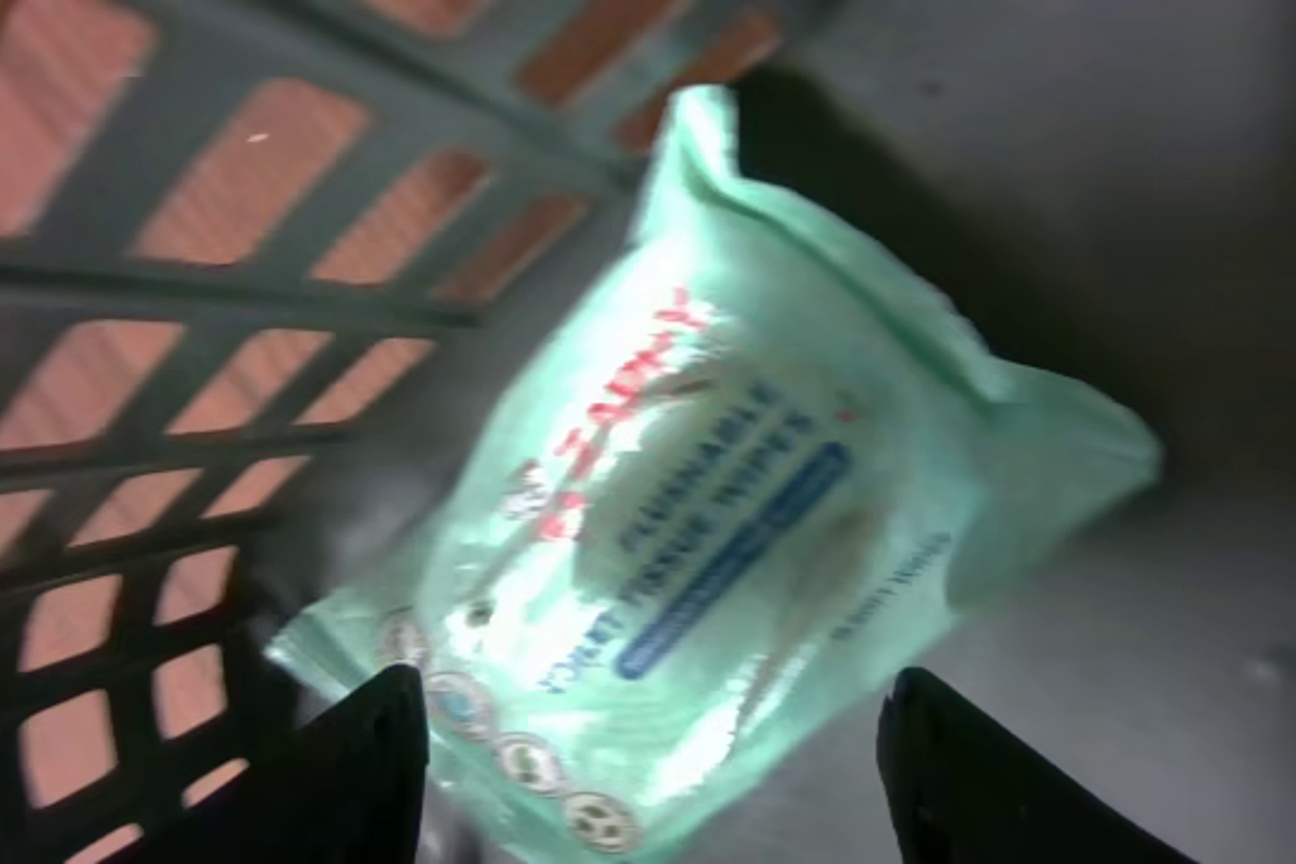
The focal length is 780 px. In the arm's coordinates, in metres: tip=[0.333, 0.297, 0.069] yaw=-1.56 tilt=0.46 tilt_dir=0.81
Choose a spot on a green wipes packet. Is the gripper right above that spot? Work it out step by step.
Green wipes packet: at (774, 476)
Spot straight below the gripper: (692, 639)
Offset right in the picture ≈ 0.011 m
Offset up in the picture ≈ 0.026 m
Picture right, in the arm's axes = (cos(yaw), sin(yaw)) = (cos(-1.56), sin(-1.56)) = (0.011, -1.000)
Picture up, in the arm's axes = (-sin(yaw), cos(yaw)) = (1.000, 0.011)
Move = offset right * picture right + offset up * picture up = 0.011 * (0.011, -1.000) + 0.026 * (1.000, 0.011) = (0.026, -0.011) m
Goal = tip + move = (0.333, 0.297) + (0.026, -0.011) = (0.359, 0.286) m
Length of the move = sqrt(0.026^2 + (-0.011)^2) = 0.028 m
Lined up (within 0.02 m)? 0.028 >= 0.02, so no
